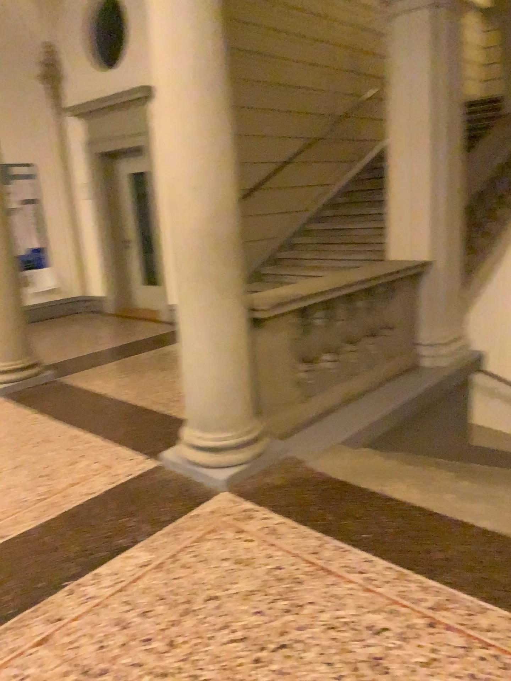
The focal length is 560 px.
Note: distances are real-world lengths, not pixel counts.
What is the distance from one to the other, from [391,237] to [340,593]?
3.23 meters

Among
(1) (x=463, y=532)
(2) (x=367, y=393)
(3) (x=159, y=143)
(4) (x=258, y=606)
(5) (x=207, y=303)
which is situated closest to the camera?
(4) (x=258, y=606)

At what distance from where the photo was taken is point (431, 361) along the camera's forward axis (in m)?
4.82

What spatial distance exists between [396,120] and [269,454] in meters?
2.88

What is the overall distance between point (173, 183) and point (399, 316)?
103 inches

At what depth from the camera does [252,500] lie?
2.82 m

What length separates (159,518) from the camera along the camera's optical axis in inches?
106

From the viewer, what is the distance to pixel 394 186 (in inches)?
181

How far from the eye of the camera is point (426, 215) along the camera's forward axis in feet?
14.9

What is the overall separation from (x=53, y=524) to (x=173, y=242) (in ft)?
4.88

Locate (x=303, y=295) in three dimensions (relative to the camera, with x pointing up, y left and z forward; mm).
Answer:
(245, -318, 3656)

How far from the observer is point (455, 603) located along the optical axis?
6.64 feet

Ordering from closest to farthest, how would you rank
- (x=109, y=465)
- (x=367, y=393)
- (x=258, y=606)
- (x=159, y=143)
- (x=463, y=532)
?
(x=258, y=606), (x=463, y=532), (x=159, y=143), (x=109, y=465), (x=367, y=393)

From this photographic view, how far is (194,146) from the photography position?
273 cm

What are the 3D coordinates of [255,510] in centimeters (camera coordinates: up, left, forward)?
(-85, -1, 271)

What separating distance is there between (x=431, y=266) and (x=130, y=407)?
2.67 meters

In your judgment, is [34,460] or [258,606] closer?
[258,606]

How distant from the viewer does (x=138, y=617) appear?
2074 mm

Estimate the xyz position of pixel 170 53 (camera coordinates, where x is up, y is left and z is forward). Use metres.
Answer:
(1.30, 0.39, 2.63)

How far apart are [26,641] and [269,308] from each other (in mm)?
2087

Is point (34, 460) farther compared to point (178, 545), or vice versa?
point (34, 460)

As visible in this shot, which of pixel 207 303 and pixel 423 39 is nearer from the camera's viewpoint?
pixel 207 303

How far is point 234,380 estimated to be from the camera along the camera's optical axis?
10.4ft
